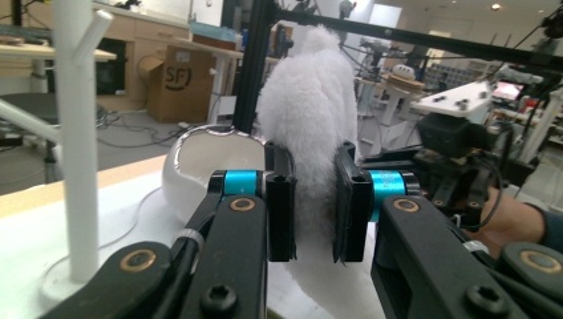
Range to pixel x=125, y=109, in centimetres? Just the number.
257.6
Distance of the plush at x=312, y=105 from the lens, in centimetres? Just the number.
10.4
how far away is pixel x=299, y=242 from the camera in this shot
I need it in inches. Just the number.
4.0
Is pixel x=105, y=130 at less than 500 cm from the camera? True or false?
True
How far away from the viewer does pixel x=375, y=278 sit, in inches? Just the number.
3.3
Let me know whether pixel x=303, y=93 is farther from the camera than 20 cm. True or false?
False
